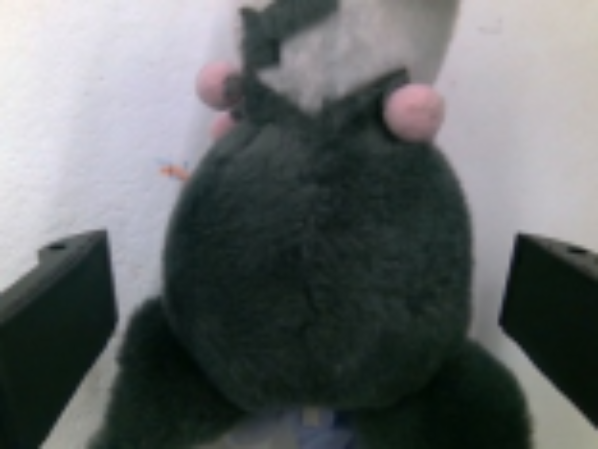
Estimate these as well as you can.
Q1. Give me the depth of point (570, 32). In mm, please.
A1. 128 mm.

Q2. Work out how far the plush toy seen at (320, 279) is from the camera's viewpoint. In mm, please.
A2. 66 mm.

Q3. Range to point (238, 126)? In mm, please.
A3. 78 mm.

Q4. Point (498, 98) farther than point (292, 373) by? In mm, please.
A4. 57 mm.

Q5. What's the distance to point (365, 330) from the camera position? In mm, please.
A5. 66 mm.

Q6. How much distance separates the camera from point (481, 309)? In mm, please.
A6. 120 mm.

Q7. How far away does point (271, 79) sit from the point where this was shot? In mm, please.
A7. 72 mm.

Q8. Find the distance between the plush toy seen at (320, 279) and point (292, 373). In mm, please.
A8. 17 mm.

